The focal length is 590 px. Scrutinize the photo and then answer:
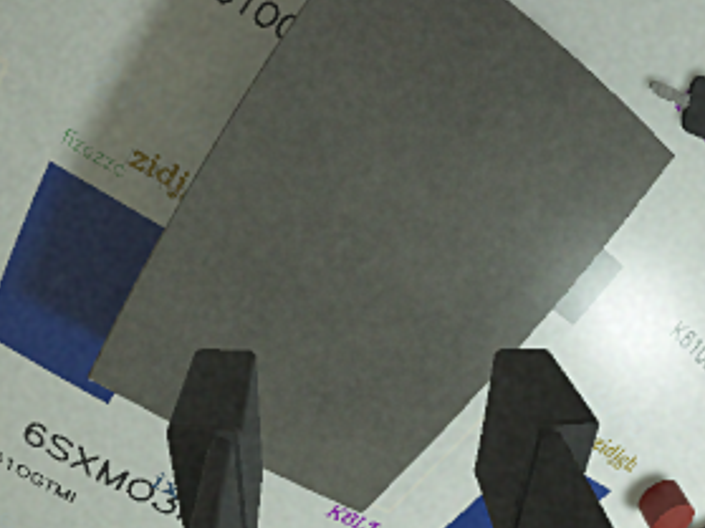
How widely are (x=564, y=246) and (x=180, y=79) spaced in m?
0.143

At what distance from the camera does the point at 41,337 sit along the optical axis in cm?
22.9

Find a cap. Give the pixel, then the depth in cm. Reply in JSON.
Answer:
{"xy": [665, 509], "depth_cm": 26.8}

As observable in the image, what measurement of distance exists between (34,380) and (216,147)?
0.151 meters

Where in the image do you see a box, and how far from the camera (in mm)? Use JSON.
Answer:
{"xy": [382, 216], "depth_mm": 181}

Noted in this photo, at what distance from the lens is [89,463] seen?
0.257 metres

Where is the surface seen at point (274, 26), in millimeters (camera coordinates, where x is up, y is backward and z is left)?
(82, -191, 26)

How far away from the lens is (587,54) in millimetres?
199

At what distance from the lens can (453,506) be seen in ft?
0.916

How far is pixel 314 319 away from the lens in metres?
0.194

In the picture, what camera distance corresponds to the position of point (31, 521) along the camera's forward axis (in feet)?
0.892

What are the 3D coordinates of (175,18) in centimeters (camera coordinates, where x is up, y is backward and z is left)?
(8.6, -18.7, 6.0)

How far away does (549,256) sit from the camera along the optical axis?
190 mm

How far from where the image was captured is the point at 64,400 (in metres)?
0.242

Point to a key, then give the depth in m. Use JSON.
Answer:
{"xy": [703, 107], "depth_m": 0.205}
